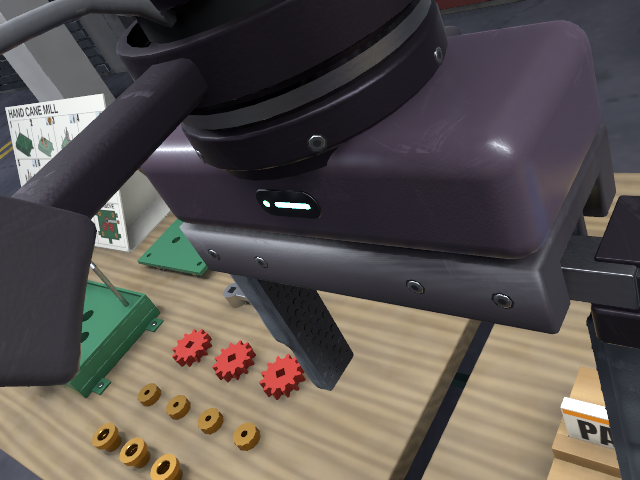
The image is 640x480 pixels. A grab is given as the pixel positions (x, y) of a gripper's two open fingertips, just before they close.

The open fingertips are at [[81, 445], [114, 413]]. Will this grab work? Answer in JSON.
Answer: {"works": false, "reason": "misses"}

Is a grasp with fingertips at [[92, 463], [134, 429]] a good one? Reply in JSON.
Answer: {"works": true}

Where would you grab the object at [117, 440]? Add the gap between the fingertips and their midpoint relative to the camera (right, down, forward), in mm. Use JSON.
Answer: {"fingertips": [[95, 459], [127, 424]], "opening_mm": 56, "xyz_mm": [-272, 264, 778]}

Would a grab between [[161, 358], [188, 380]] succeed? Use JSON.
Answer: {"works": false, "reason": "slips"}

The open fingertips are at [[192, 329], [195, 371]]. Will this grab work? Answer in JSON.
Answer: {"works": true}

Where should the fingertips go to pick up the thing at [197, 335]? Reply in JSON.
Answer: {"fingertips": [[171, 368], [215, 331]]}

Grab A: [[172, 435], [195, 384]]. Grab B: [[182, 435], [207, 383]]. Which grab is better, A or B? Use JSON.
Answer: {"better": "A", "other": "misses"}

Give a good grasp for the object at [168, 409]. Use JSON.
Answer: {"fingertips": [[164, 423], [195, 394]]}

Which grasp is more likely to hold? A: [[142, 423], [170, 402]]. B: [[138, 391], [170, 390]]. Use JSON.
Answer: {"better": "B", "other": "misses"}

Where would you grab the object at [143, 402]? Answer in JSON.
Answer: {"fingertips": [[136, 410], [165, 382]]}

